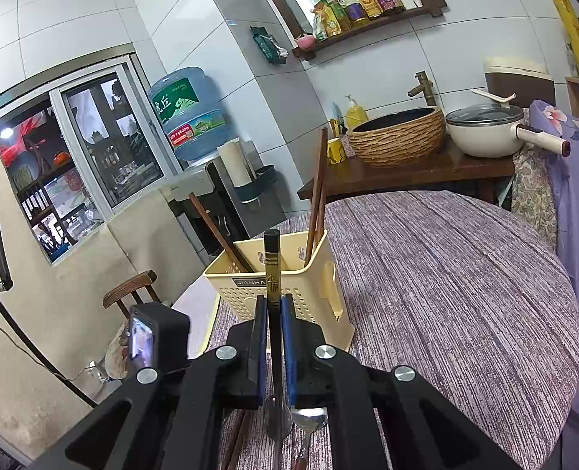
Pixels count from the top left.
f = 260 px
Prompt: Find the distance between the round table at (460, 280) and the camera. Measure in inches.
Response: The camera is 12.1 in from the round table at (460, 280).

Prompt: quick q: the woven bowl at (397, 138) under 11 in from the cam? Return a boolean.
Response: false

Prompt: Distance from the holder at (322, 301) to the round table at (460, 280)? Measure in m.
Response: I'd say 0.221 m.

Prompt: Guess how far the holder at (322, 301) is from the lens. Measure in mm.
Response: 247 mm or so.

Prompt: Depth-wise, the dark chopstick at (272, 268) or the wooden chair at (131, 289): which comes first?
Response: The dark chopstick is closer.

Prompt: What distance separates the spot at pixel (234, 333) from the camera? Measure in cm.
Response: The depth is 9.3 cm.

